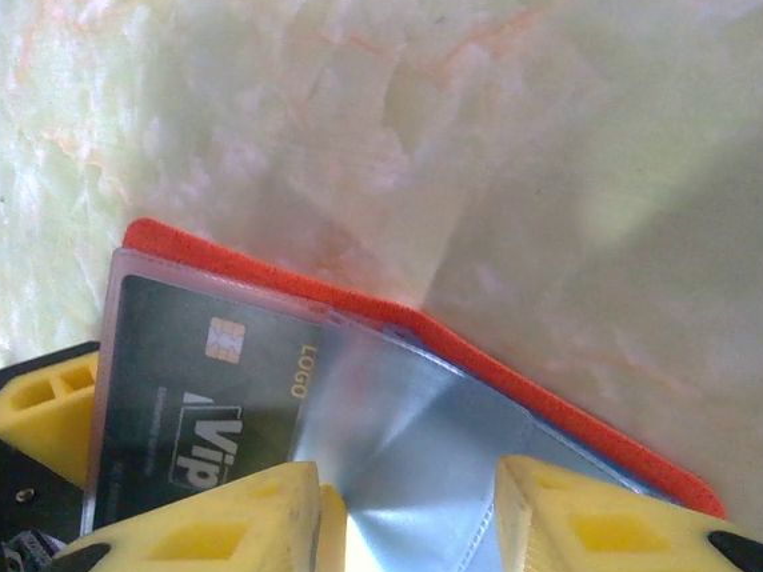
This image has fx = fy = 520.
- How far are the tips of the gripper jaws from the sleeve seen at (x=420, y=440)?
- 2.5 cm
